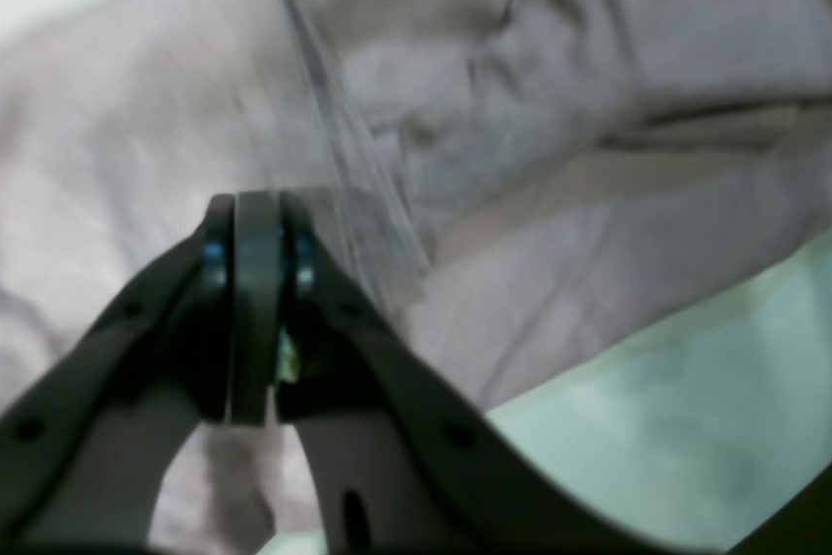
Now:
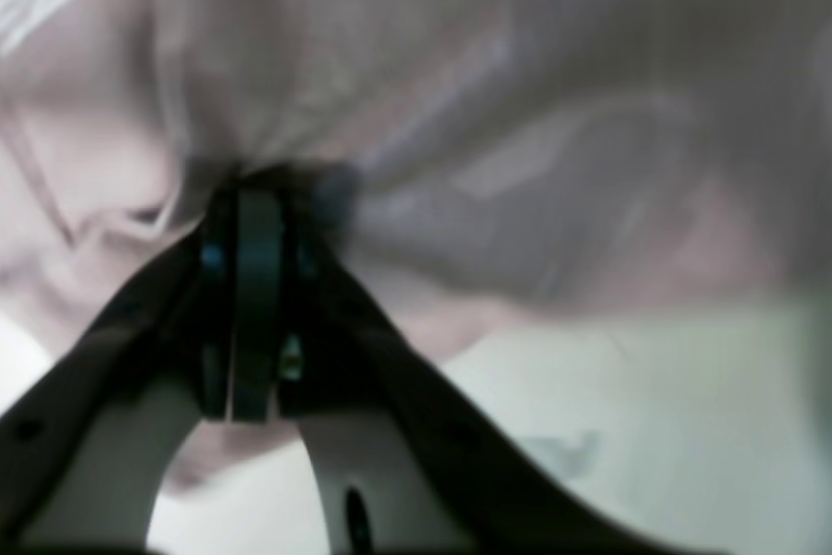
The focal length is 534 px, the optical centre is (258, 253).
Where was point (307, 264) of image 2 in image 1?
on the gripper
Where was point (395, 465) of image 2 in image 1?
on the gripper
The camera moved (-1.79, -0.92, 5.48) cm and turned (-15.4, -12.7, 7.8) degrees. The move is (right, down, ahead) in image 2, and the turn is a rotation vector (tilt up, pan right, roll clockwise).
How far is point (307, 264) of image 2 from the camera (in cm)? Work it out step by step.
Match in image 1: it moves with the camera, so can't triangulate
Estimated depth ≈ 9.6 cm
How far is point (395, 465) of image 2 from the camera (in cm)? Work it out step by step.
Match in image 1: it moves with the camera, so can't triangulate
Estimated depth ≈ 6.5 cm
